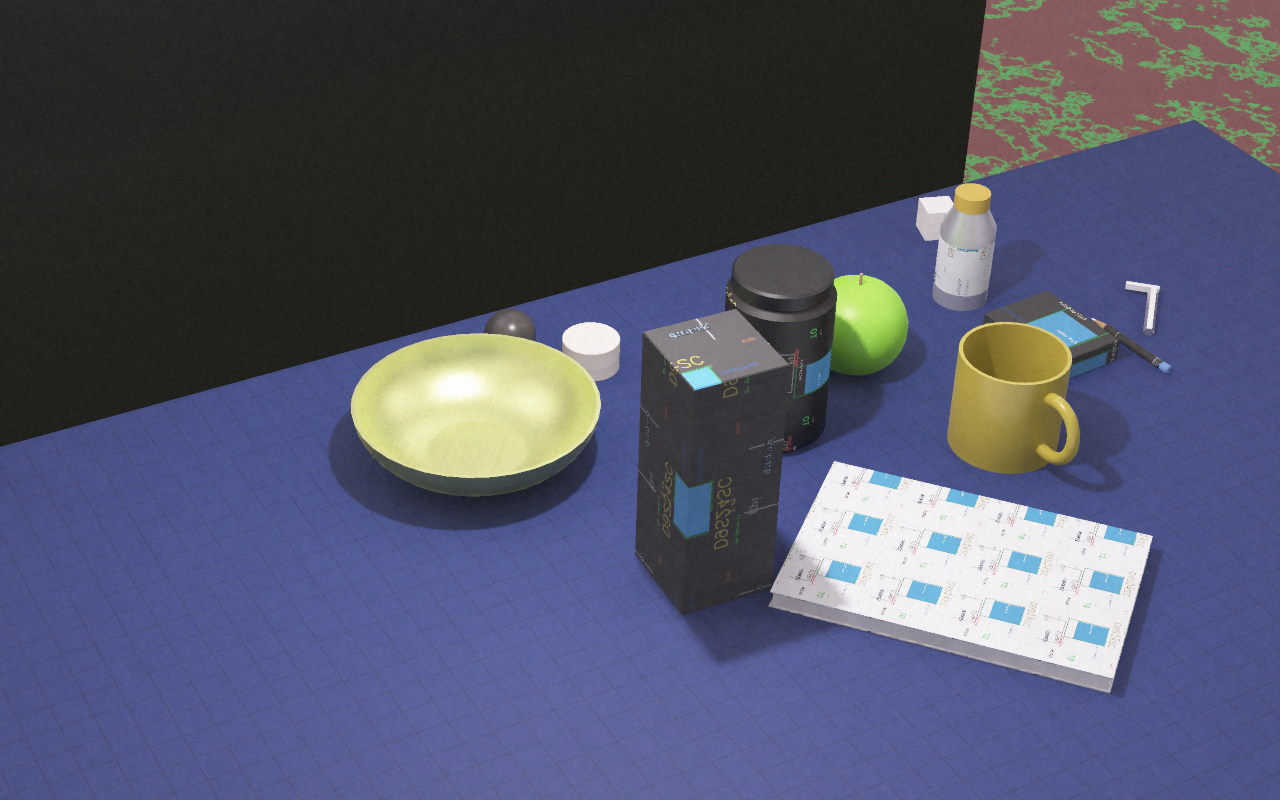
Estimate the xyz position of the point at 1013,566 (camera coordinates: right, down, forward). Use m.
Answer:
(0.269, 0.120, 1.590)

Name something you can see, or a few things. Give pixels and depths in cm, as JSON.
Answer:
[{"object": "mug", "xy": [1008, 410], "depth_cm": 167.0}, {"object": "bowl", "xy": [475, 413], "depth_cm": 174.1}]

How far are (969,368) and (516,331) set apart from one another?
368mm

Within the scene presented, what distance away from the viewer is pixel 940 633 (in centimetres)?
152.8

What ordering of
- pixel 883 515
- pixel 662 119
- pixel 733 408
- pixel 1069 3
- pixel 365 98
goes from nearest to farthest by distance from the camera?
pixel 733 408 < pixel 883 515 < pixel 365 98 < pixel 662 119 < pixel 1069 3

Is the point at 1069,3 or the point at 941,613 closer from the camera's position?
the point at 941,613

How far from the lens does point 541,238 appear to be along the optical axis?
7.613ft

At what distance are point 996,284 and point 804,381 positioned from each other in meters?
0.326

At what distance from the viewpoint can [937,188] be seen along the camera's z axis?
101.48 inches

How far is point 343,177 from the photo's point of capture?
7.074ft

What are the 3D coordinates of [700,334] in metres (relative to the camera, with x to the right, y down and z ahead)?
(0.041, -0.044, 1.497)

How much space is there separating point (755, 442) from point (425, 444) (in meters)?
0.323

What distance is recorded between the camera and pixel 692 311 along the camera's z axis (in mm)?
1880

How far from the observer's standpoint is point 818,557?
159.2 centimetres

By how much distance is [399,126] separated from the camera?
2157 mm

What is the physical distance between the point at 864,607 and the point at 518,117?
84.8cm

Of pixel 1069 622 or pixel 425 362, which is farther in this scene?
pixel 425 362

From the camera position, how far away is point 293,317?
221.4 centimetres
